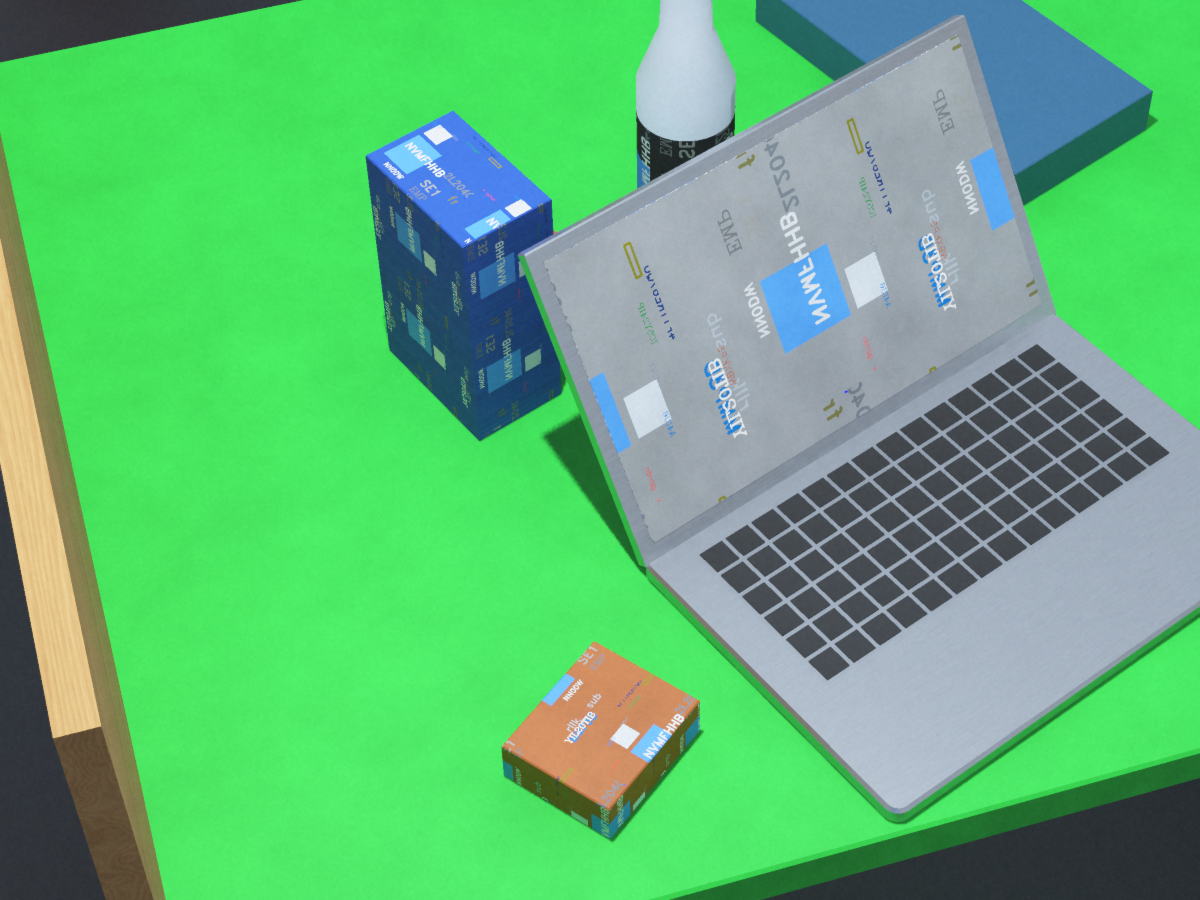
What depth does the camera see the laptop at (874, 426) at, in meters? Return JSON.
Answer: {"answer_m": 1.49}
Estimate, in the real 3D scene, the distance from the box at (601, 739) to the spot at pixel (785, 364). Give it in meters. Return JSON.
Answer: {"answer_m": 0.26}
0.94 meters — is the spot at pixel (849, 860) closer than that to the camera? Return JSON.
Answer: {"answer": false}
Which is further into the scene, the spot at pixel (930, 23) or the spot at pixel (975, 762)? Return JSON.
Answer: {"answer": "spot at pixel (930, 23)"}
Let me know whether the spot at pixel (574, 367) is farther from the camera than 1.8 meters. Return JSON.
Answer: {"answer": false}
